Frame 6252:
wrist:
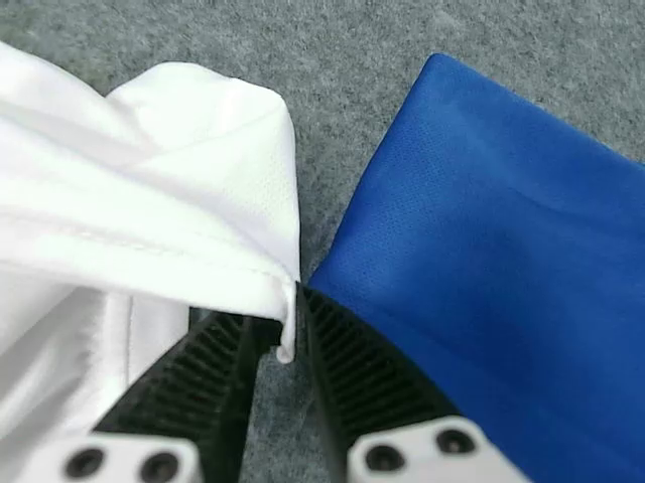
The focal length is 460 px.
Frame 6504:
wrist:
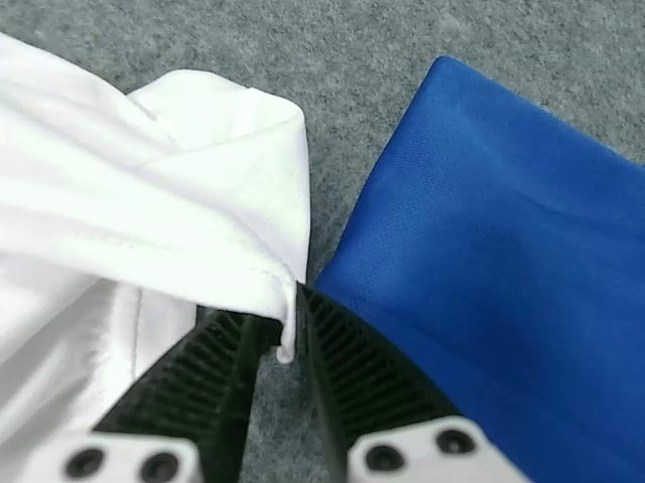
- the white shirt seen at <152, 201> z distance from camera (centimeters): 13.4
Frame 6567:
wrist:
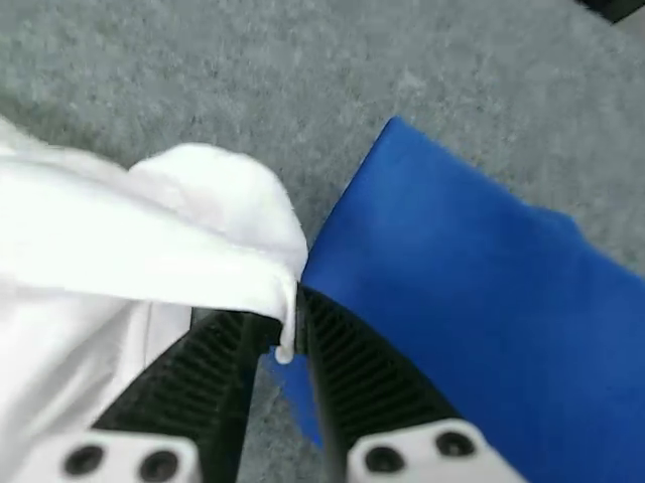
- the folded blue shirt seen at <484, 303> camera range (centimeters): 20.7
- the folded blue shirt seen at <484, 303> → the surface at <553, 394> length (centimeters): 4.9
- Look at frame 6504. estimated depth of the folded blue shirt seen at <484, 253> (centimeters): 15.6
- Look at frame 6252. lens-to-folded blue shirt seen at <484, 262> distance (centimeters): 15.5
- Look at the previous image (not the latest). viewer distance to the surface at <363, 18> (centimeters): 20.1
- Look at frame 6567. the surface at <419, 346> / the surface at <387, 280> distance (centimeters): 3.2
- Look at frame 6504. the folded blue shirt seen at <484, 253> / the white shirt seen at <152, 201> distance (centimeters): 10.9
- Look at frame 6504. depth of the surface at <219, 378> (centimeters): 9.6
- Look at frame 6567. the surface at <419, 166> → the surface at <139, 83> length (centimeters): 14.0
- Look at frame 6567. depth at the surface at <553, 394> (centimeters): 20.2
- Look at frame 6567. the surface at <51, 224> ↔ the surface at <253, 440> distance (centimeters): 13.1
